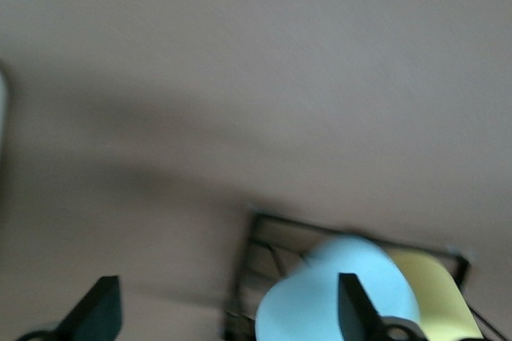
(1) how far is the blue cup near <316, 311> off the gripper line vertically in the hand cam
I need it in cm.
Solution: Jog 3.0 centimetres down.
(2) Which way is the blue cup near <316, 311>, left or right of the gripper jaws?
Solution: Right.
(3) How far is it, along the gripper's heading, from the fingertips to the blue cup near <316, 311>? I need it in cm.
Solution: The blue cup near <316, 311>: 3.0 centimetres.
